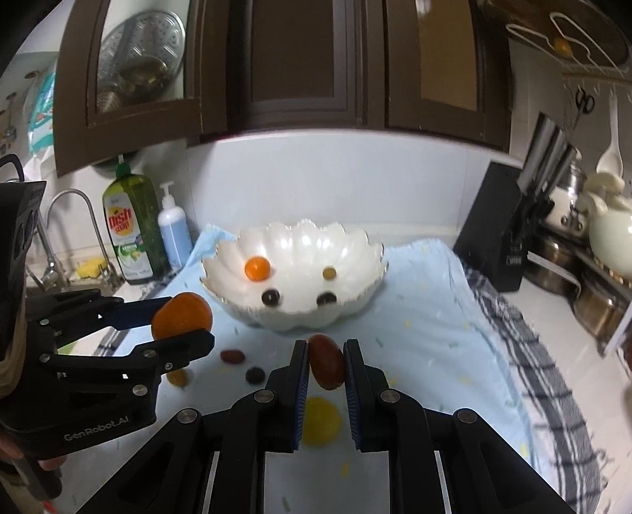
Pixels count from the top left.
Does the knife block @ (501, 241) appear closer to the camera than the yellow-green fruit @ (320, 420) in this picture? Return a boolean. false
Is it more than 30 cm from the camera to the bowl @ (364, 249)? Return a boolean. true
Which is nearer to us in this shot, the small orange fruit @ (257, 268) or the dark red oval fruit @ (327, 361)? the dark red oval fruit
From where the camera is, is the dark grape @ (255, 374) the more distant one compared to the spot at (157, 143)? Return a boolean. false
